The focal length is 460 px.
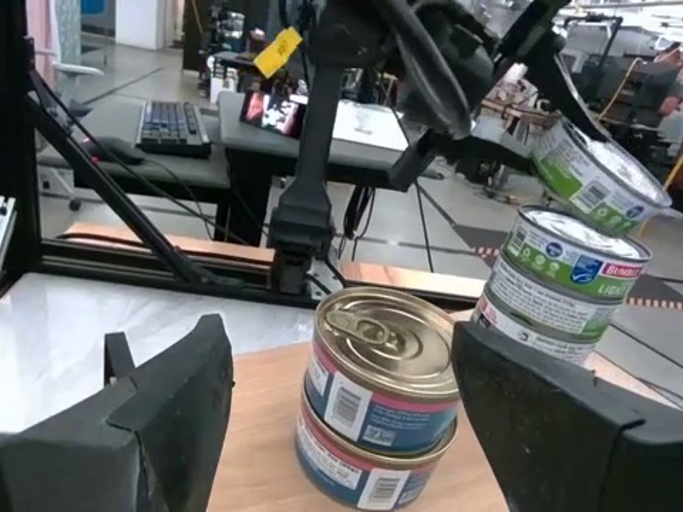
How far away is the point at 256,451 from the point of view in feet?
0.846

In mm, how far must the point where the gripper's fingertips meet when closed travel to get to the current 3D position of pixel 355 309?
136

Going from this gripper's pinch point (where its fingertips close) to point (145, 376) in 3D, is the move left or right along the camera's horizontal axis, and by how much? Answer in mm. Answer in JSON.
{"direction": "left", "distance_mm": 33}

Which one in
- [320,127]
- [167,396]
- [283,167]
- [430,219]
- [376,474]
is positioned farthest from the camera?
[430,219]

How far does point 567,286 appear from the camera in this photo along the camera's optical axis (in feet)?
0.995

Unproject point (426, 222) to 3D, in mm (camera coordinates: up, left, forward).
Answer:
(259, -647, 3613)

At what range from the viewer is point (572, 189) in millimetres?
310

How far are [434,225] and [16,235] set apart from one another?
324.4cm

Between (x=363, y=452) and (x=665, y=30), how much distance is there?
18.516 feet

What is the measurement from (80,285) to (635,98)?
4.851 metres

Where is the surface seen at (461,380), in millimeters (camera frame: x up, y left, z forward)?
(-27, -26, 103)

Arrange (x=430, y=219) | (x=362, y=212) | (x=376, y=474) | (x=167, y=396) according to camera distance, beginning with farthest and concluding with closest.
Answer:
1. (x=430, y=219)
2. (x=362, y=212)
3. (x=376, y=474)
4. (x=167, y=396)

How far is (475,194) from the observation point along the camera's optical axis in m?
4.695

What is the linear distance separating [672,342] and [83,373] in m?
3.202

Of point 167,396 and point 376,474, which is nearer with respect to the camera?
point 167,396

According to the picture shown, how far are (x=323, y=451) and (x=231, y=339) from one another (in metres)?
0.366

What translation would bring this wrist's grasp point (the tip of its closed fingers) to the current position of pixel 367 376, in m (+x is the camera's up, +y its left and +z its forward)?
(-0.034, -0.009, 0.093)

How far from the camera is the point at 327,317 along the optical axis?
232 millimetres

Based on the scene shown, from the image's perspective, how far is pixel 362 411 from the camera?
0.207 m

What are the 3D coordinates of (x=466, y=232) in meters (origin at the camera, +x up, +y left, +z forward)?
(0.180, -0.947, 3.602)

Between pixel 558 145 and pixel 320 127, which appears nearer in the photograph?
pixel 558 145

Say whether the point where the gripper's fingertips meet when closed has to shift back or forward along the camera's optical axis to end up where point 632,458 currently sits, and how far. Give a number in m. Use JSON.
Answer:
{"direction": "back", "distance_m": 0.051}

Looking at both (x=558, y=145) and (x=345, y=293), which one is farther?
(x=558, y=145)

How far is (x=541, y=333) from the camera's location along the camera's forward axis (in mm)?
319

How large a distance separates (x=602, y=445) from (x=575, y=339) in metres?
0.283

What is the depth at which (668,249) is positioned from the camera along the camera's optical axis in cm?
447.1

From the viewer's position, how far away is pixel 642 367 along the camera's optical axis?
96.44 inches
